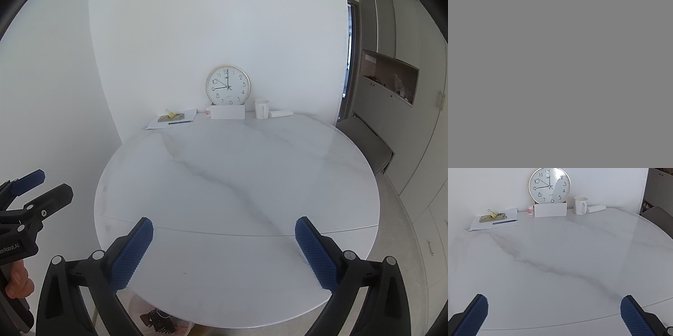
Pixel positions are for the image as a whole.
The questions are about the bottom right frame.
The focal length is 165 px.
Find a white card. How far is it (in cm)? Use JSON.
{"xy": [550, 210], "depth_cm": 94.2}
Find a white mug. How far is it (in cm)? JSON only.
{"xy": [580, 205], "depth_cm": 94.4}
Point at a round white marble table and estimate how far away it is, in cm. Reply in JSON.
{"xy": [557, 266], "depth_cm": 63.4}
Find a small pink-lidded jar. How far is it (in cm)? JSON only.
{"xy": [531, 210], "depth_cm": 97.3}
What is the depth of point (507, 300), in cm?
50.7
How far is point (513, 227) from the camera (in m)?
0.861
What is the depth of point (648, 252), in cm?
70.0
